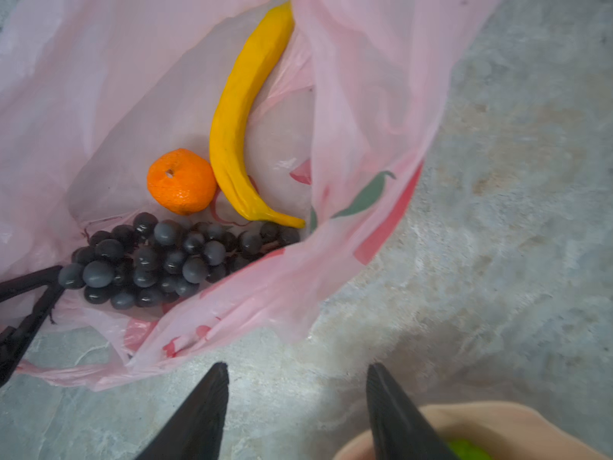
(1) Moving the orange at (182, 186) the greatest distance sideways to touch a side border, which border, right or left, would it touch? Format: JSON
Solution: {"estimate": "right"}
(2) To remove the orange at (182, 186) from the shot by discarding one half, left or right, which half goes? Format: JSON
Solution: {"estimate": "left"}
